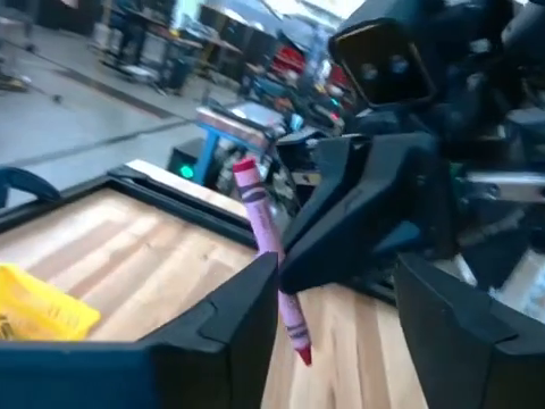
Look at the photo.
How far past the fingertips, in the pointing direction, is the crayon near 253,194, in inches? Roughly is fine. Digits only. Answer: 1
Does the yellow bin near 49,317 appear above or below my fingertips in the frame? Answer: below
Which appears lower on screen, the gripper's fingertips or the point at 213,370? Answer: the point at 213,370
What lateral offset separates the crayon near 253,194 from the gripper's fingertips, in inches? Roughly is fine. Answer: 1 to the left
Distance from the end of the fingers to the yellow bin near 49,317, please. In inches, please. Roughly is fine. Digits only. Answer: 14
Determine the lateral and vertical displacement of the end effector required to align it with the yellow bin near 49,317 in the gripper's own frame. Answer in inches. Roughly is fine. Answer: 10 to the left, 6 down
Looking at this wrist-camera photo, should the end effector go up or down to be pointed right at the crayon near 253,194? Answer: up
